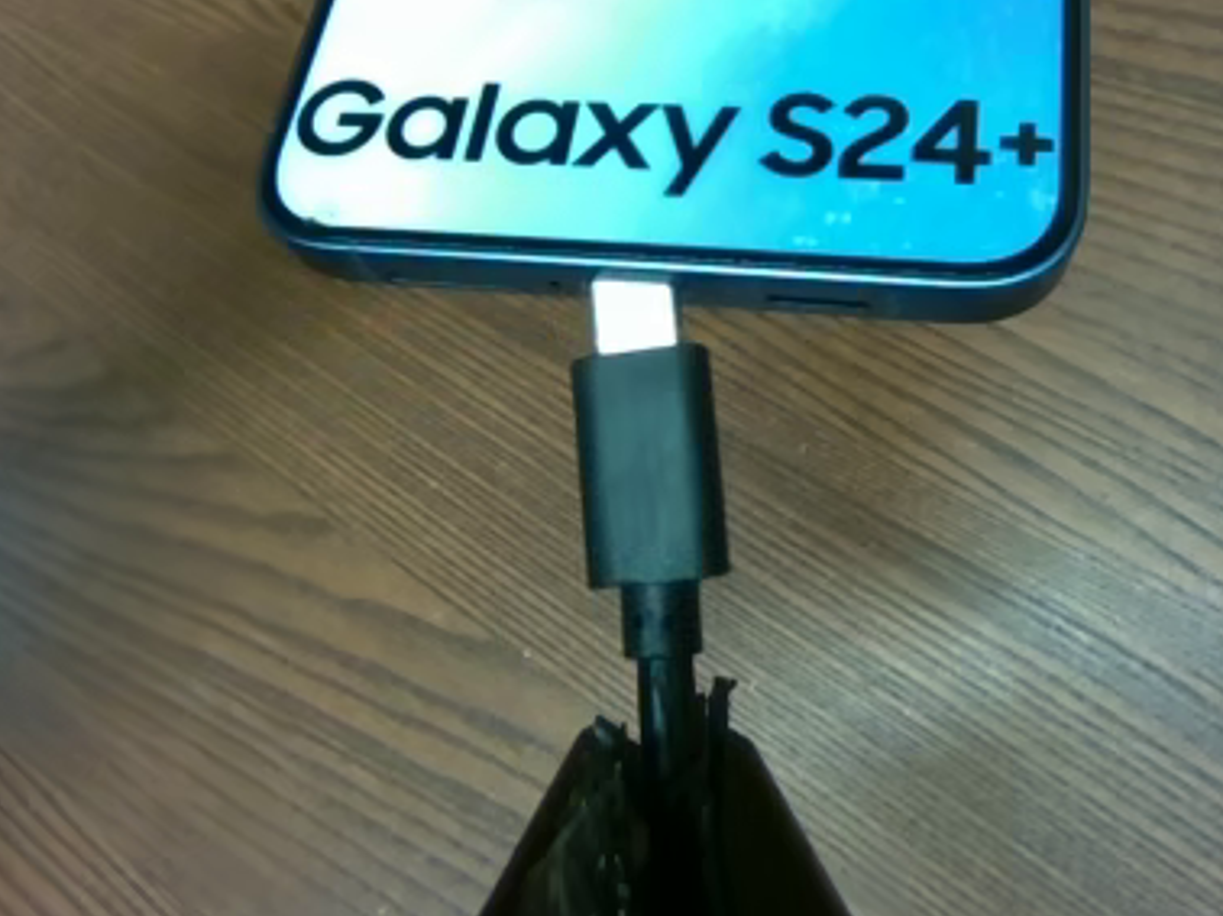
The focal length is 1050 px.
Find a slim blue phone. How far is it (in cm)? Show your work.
Pixel: (697, 50)
Endpoints: (299, 71), (1085, 71)
Size in pixels = 1085 - 299 = 786 px
Actual size ≈ 7.3 cm
Distance from the camera = focal length × actual size / size in pixels = 1050 × 7.3 / 786 = 9.8 cm
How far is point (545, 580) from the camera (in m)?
0.32
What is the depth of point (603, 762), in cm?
8.2
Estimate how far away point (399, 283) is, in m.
0.10
